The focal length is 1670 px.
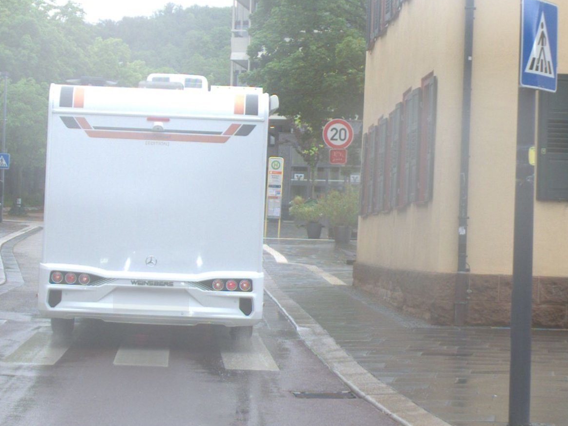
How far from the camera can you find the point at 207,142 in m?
16.3

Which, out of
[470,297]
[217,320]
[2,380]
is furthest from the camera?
[470,297]

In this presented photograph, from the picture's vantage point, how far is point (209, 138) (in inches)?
644

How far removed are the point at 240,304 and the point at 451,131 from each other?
567cm

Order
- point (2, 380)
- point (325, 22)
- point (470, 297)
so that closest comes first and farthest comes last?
1. point (2, 380)
2. point (470, 297)
3. point (325, 22)

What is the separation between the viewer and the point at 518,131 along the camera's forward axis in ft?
67.1

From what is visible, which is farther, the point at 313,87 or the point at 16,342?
the point at 313,87

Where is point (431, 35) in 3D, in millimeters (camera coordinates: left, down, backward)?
(-2088, -2487, -23764)

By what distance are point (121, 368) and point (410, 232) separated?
10600mm

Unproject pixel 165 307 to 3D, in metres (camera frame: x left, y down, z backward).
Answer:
(1.15, 0.90, -16.15)

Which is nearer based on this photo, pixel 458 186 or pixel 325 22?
pixel 458 186

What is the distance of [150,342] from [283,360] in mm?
1309

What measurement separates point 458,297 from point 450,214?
3.63ft

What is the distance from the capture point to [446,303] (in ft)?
67.6

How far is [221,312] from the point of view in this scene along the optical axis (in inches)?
641

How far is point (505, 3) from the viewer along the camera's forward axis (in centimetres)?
2048

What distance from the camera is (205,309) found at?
1628 centimetres

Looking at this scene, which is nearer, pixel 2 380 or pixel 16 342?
pixel 2 380

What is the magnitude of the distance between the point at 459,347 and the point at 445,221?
184 cm

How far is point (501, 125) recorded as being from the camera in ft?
67.1

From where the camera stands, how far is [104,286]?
16162mm

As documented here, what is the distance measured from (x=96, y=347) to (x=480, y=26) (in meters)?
6.57

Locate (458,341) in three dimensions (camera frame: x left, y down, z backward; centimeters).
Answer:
(-212, 155, -2037)
